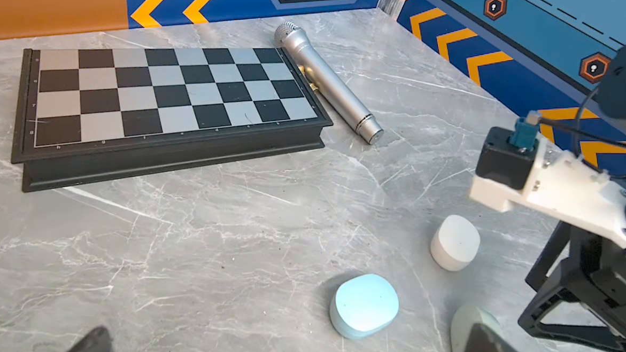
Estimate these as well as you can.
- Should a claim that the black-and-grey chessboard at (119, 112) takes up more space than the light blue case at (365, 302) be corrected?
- no
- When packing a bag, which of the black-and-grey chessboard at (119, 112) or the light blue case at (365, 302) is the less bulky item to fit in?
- the light blue case
